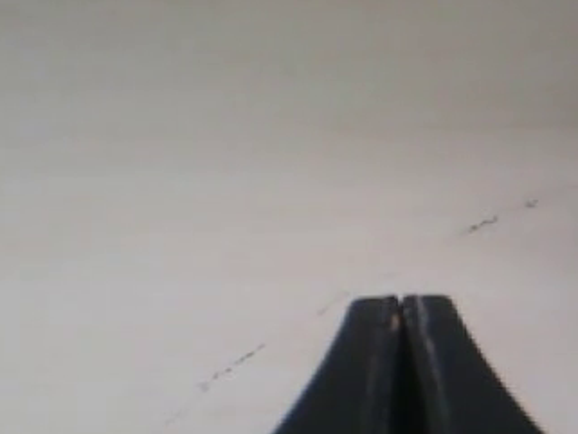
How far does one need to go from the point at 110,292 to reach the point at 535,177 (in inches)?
7.48

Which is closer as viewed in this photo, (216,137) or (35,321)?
(35,321)

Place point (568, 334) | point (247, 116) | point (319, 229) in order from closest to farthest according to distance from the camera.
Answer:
point (568, 334), point (319, 229), point (247, 116)

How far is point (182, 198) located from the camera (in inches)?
16.57

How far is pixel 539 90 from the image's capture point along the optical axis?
1.450 ft

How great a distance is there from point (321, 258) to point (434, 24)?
19.9cm

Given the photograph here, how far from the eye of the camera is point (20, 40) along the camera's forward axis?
0.56 metres

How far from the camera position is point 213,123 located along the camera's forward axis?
46.4cm

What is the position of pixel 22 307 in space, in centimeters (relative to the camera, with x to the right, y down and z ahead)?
(-10.7, 3.5, 38.3)

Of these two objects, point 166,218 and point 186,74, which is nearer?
point 166,218

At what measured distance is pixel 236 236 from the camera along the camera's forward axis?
39.5 cm

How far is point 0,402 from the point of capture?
347 millimetres

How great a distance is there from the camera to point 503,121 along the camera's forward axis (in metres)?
0.43

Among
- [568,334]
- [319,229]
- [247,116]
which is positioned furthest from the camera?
[247,116]

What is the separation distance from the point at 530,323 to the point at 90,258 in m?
0.19

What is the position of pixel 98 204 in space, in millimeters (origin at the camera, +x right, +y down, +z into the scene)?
(-88, -7, 427)

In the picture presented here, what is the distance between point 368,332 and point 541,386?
22.5 cm

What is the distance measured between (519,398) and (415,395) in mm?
228

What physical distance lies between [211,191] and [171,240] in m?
0.03

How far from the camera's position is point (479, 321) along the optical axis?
33.7 cm

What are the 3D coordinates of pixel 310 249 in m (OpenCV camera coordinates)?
(0.009, 0.014, 0.382)

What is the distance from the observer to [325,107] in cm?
46.1
